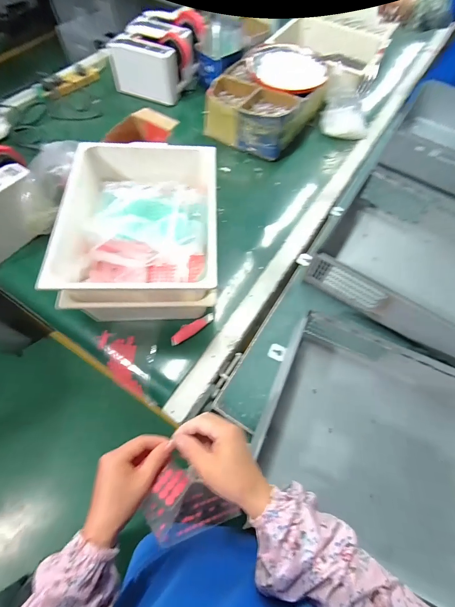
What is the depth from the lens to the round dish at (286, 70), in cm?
90.2
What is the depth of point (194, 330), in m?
0.629
